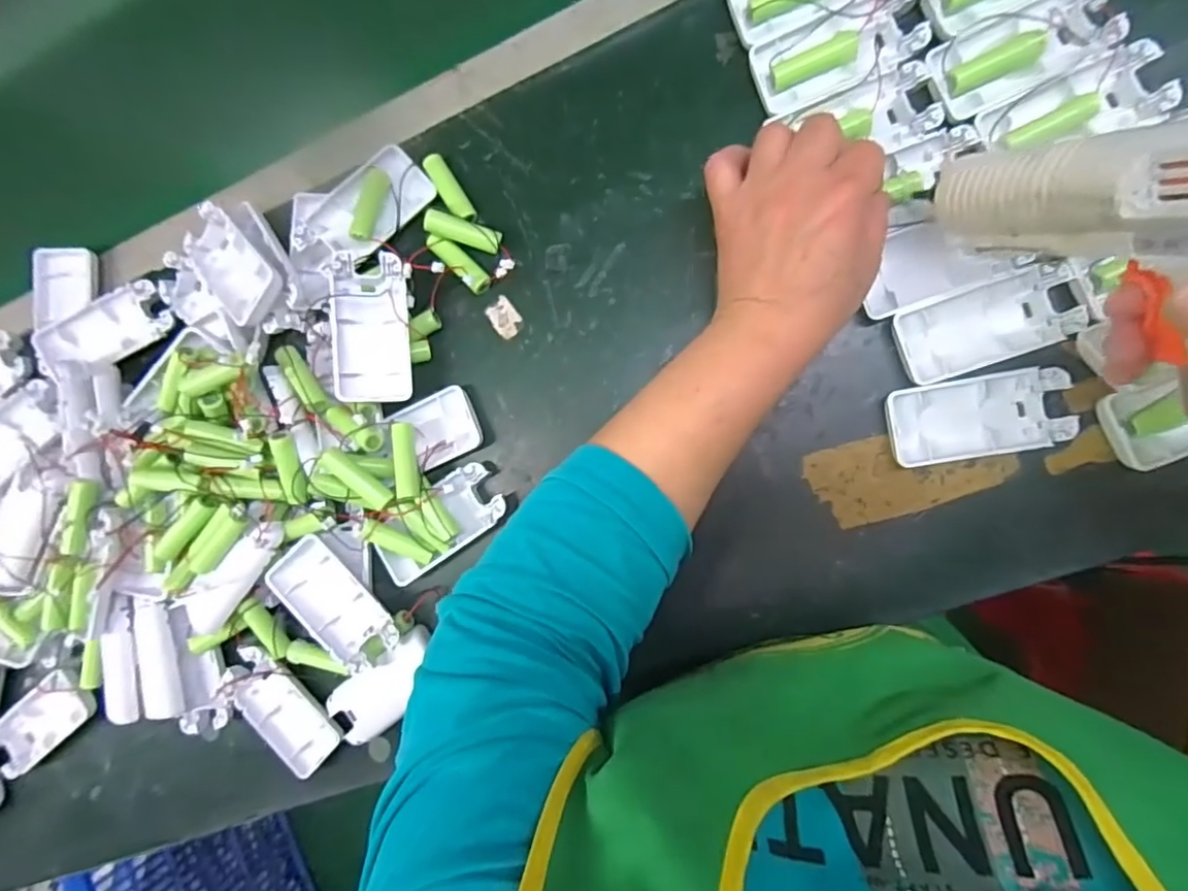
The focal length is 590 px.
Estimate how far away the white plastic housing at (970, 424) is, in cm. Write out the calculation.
Opposite edges: (885, 416), (1072, 386)
Actual size ≈ 11.1 cm
Size in the image = √((1072 − 885)² + (416 − 386)²) = 189 px
Distance from the camera = focal length × actual size / size in the image = 590 × 11.1 / 189 = 34.7 cm
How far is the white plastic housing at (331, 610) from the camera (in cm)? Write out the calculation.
Opposite edges: (296, 542), (391, 646)
Actual size ≈ 9.6 cm
Size in the image = √((391 − 296)² + (646 − 542)²) = 141 px
Distance from the camera = focal length × actual size / size in the image = 590 × 9.6 / 141 = 40.2 cm
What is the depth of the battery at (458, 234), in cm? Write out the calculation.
Opposite edges: (424, 218), (500, 244)
Actual size ≈ 5.3 cm
Size in the image = √((500 − 424)² + (244 − 218)²) = 80 px
Distance from the camera = focal length × actual size / size in the image = 590 × 5.3 / 80 = 39.1 cm
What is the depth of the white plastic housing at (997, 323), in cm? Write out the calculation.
Opposite edges: (899, 355), (1092, 286)
Actual size ≈ 11.8 cm
Size in the image = √((1092 − 899)² + (355 − 286)²) = 205 px
Distance from the camera = focal length × actual size / size in the image = 590 × 11.8 / 205 = 34.0 cm
